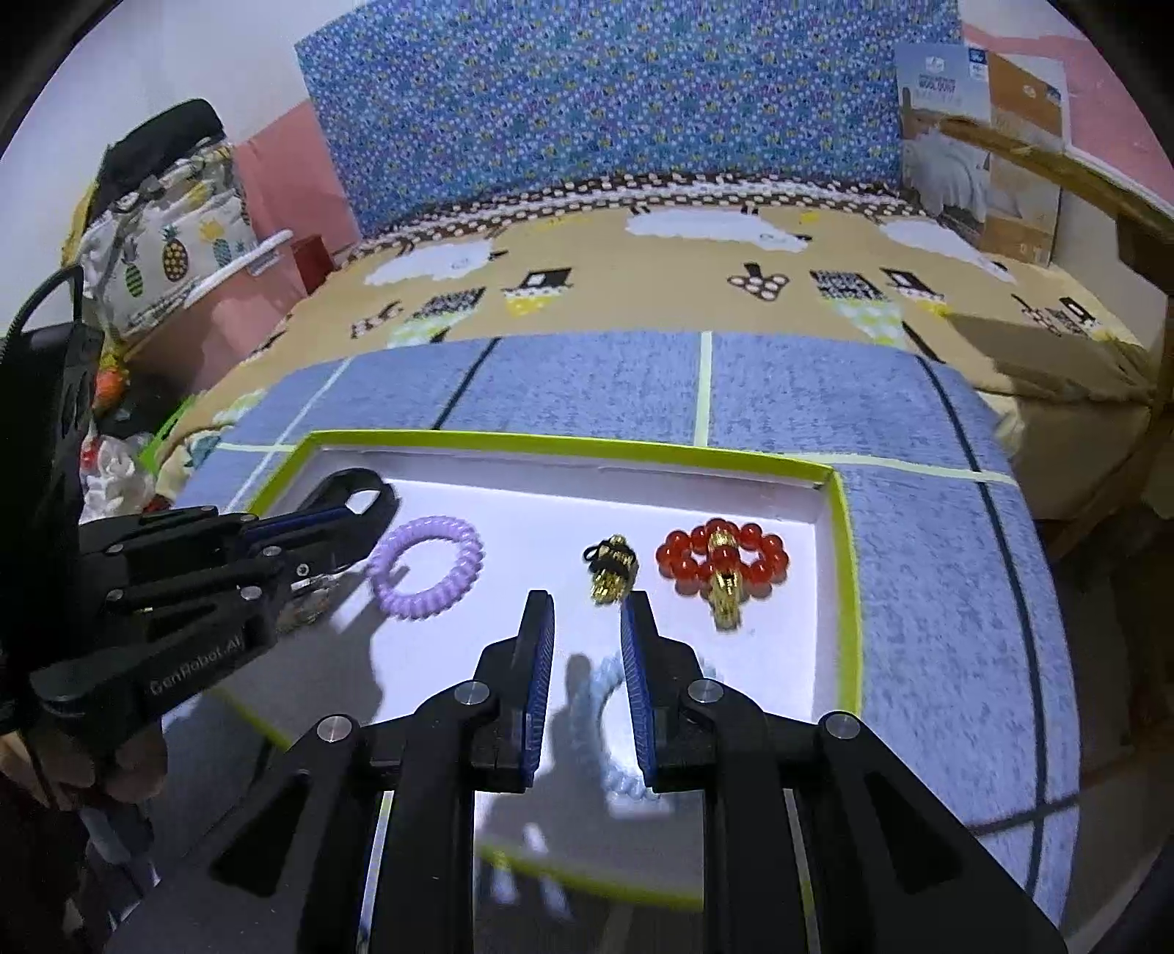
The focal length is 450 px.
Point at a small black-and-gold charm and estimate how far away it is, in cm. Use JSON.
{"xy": [611, 573], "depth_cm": 16.5}
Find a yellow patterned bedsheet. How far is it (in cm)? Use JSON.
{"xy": [661, 279], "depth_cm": 54.1}
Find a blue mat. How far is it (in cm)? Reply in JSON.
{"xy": [954, 558], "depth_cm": 14.5}
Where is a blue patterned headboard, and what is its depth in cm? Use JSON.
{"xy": [624, 111], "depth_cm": 86.6}
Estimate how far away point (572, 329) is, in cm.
47.1
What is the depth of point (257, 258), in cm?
76.9
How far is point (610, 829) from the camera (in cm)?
11.1
